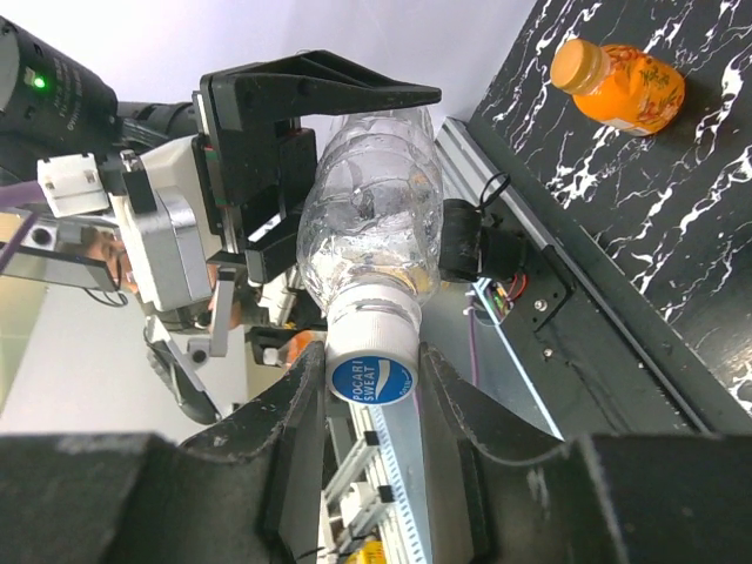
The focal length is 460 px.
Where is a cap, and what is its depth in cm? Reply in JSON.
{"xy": [374, 320], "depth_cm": 13.8}
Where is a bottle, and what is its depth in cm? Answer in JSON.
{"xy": [619, 85], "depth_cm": 38.7}
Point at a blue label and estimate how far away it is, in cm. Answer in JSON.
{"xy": [377, 381], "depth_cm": 13.6}
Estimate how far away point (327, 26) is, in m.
0.626
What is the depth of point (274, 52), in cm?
63.4
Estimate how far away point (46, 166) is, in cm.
15.7
